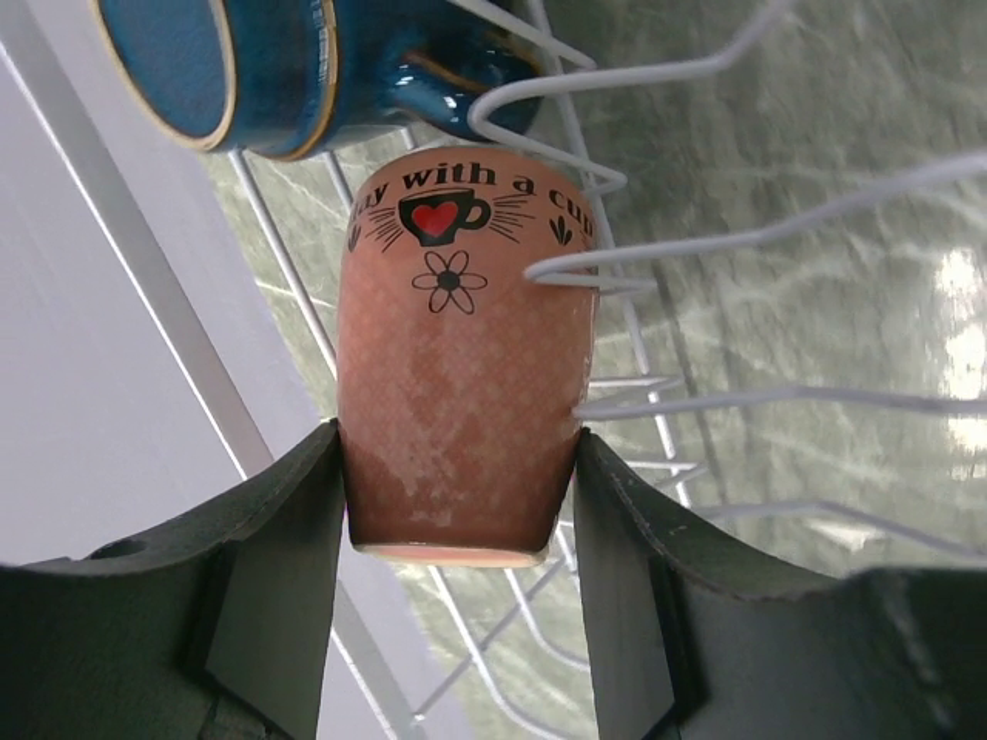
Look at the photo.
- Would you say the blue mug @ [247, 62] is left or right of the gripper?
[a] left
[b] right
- [a]
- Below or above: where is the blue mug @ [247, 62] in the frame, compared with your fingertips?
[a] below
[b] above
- [b]
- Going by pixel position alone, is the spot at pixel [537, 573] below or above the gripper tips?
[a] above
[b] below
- [b]
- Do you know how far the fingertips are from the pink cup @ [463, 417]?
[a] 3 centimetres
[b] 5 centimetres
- [a]
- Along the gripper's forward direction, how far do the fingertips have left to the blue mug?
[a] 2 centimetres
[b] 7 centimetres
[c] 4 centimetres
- [c]
